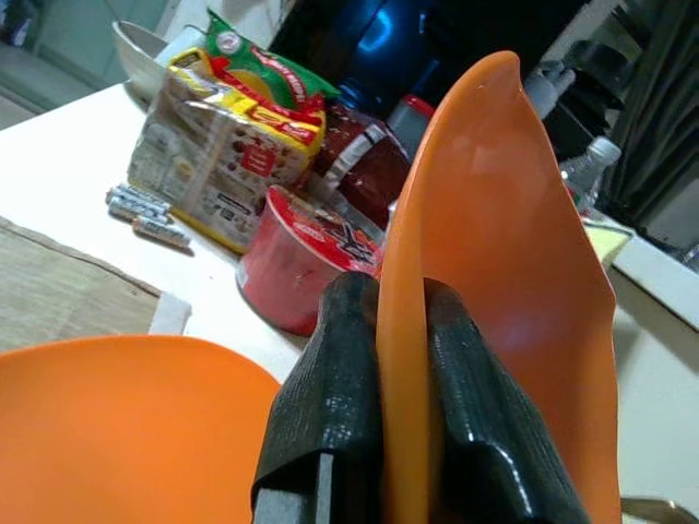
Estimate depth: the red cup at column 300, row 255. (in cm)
34.4 cm

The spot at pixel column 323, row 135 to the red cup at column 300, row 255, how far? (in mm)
147 mm

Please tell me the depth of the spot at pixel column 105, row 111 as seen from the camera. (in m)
0.487 m

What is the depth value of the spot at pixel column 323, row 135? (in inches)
17.0 in

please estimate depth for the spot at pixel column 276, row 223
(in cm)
34.6 cm

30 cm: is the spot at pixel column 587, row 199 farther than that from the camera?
yes

